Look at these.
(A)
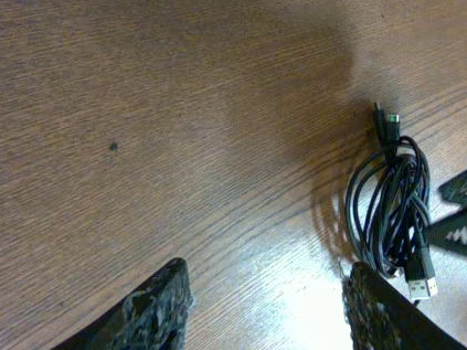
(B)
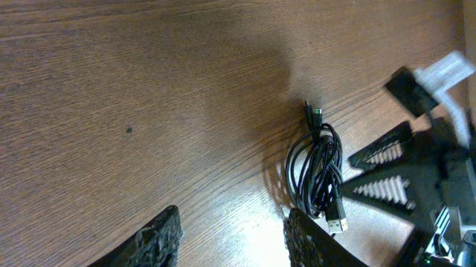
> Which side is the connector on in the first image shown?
Right
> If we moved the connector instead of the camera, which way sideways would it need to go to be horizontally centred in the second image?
Left
